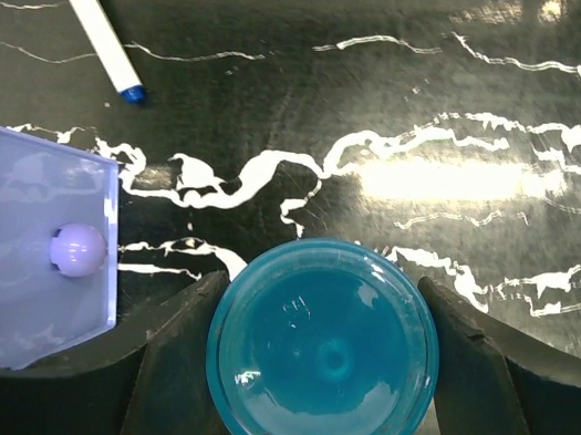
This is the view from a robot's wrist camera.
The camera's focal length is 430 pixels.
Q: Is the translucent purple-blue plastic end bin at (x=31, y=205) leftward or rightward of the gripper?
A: My answer: left.
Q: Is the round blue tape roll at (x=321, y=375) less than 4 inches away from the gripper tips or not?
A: yes
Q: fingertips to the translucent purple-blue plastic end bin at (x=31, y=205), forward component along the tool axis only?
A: About 10 millimeters along the axis.
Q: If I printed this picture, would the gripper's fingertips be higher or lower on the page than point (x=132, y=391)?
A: In the picture, the gripper's fingertips appear higher than point (x=132, y=391).
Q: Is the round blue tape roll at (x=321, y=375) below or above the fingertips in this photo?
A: In the photo, the round blue tape roll at (x=321, y=375) is below the fingertips.
